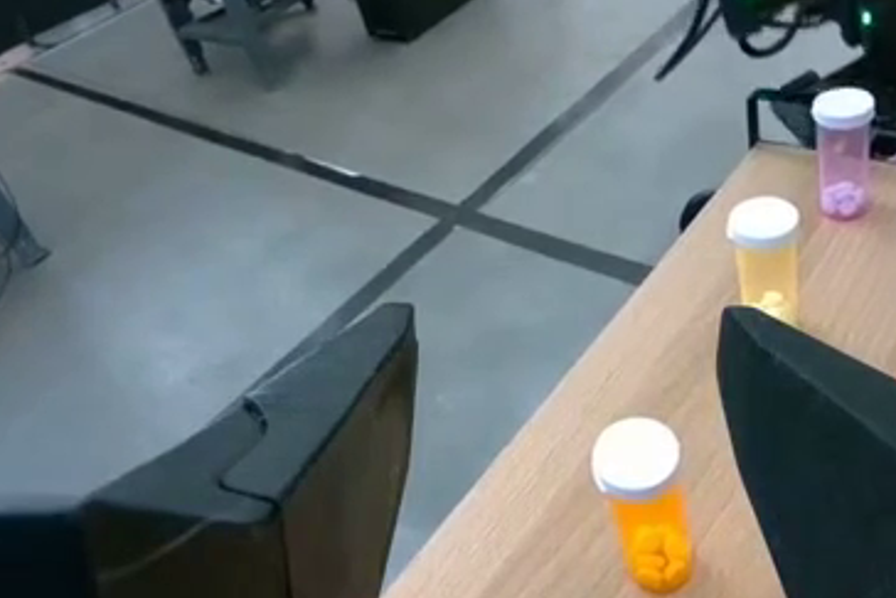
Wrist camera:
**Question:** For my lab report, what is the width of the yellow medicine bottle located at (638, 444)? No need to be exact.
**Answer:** roughly 0.02m

